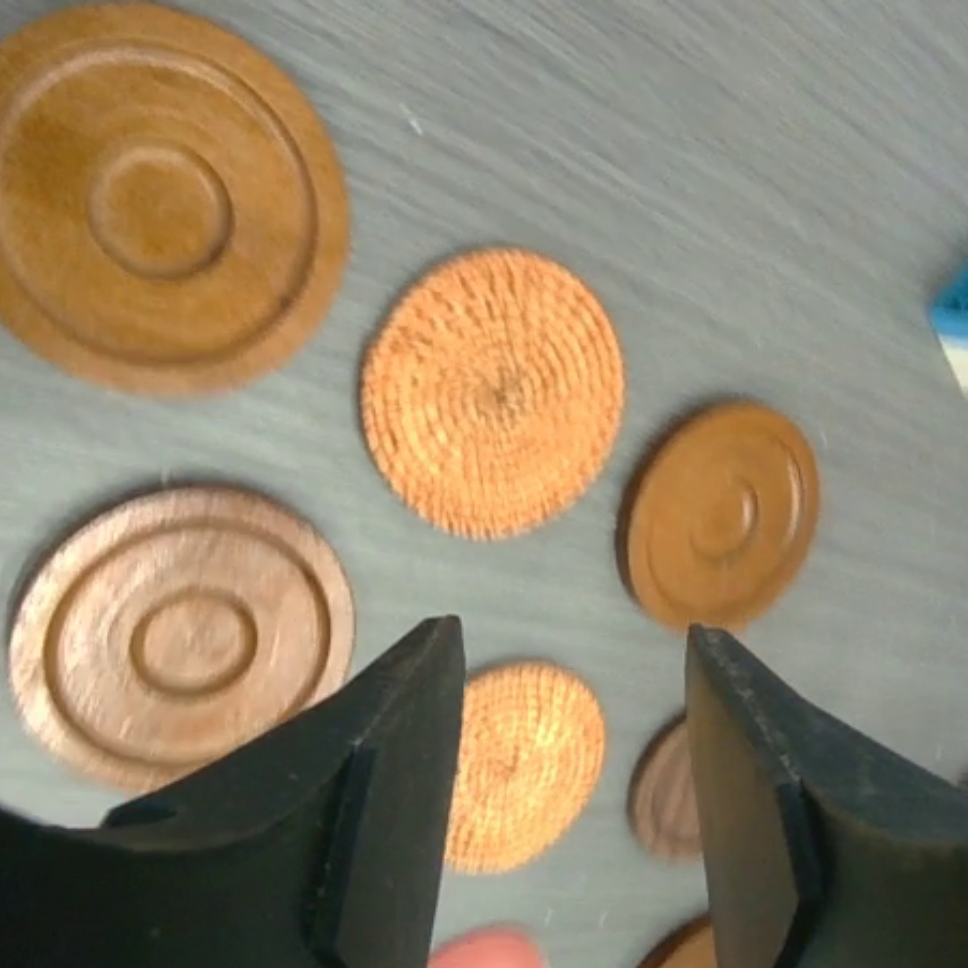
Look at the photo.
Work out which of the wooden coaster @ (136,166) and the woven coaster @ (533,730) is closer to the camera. The wooden coaster
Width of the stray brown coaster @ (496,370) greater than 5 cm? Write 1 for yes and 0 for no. 1
